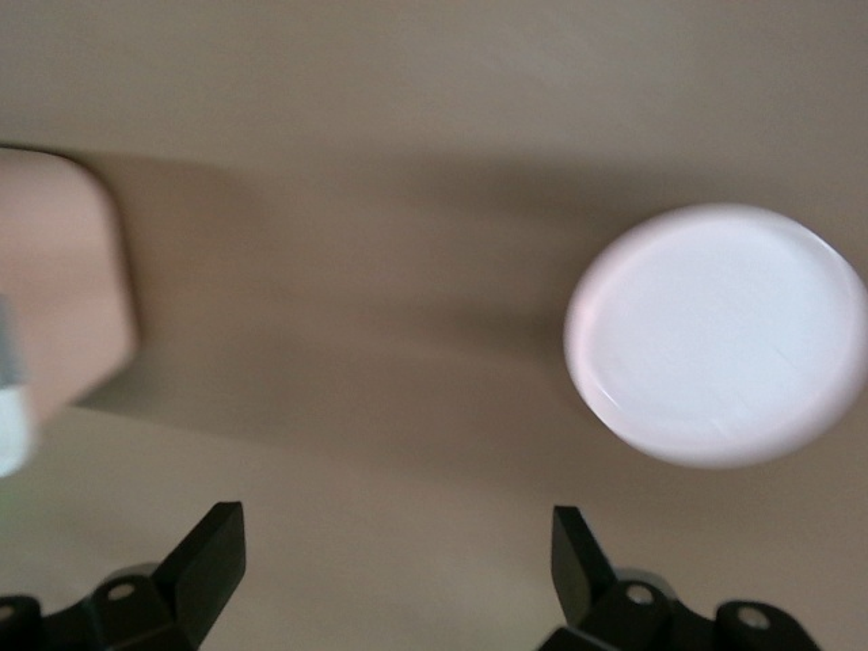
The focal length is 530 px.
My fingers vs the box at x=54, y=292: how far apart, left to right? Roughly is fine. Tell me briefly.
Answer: My estimate is 26 cm left.
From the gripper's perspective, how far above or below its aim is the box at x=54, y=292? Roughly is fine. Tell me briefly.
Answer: Offset is 6 cm up.
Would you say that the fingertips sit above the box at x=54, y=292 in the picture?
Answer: No.
